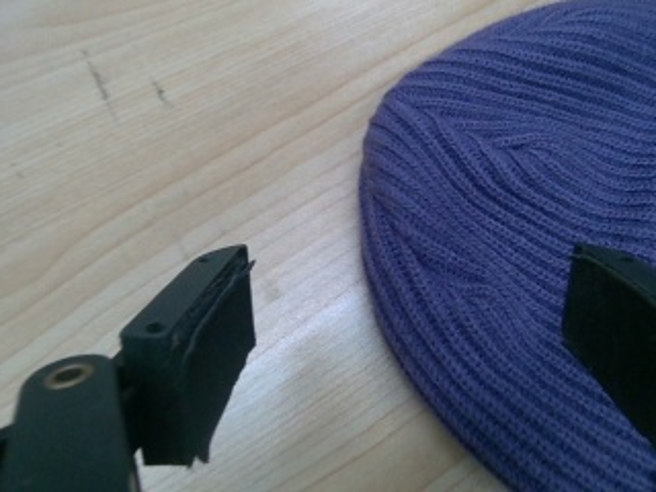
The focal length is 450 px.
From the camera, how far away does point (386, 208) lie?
162 millimetres

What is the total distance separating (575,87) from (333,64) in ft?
0.325

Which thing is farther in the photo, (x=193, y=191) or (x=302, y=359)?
(x=193, y=191)

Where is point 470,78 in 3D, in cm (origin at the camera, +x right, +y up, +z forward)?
(5.6, 6.6, 17.2)

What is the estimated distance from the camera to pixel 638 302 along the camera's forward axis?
72mm

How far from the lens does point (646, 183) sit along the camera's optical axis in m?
0.150

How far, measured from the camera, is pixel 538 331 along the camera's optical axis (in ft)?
0.456

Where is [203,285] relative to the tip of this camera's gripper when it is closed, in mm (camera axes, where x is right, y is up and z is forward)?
(-40, 0, -32)

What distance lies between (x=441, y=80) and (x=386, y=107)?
0.081 ft

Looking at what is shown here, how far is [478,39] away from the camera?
0.179 m

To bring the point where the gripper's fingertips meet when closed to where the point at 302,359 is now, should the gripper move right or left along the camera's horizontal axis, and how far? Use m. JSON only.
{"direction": "left", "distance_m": 0.027}

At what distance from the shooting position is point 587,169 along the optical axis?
0.156m

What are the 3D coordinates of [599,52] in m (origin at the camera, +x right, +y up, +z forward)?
(0.105, 0.075, 0.164)

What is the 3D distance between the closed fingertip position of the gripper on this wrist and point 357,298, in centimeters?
4.9

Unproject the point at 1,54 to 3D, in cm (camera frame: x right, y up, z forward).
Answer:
(-14.4, 8.5, 20.7)

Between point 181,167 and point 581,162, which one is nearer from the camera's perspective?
point 581,162

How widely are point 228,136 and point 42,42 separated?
102 mm

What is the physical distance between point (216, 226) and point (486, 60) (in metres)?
0.124

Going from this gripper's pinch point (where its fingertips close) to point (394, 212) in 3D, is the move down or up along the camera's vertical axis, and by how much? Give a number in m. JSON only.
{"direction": "up", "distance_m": 0.020}

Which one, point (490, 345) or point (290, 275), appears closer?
point (490, 345)

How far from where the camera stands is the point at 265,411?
150mm

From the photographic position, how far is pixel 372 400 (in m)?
0.148

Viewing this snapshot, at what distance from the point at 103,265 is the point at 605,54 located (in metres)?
0.207

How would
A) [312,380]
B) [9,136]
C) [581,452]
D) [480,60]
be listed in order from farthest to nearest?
[9,136]
[480,60]
[312,380]
[581,452]

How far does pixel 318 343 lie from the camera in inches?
6.12

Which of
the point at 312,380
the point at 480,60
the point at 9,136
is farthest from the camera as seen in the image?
the point at 9,136

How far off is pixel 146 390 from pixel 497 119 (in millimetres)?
153
